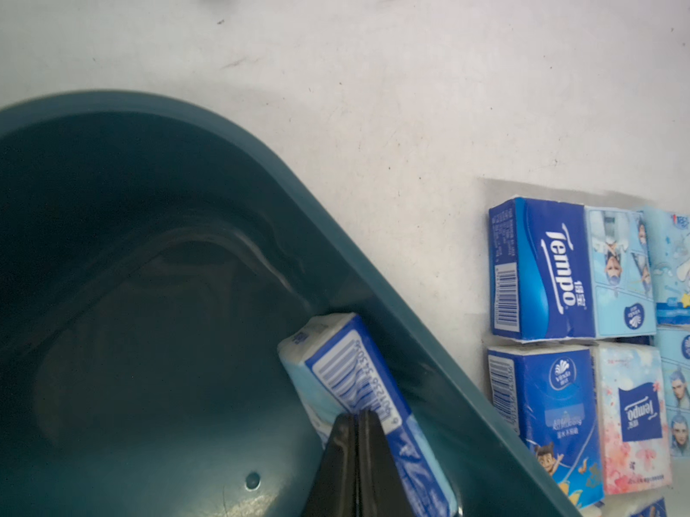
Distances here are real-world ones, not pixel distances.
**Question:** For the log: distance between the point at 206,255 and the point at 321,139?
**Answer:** 7.8 cm

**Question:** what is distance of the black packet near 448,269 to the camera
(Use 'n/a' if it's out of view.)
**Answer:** n/a

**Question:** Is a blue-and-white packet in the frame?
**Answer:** yes

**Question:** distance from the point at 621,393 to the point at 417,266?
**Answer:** 13.1 cm

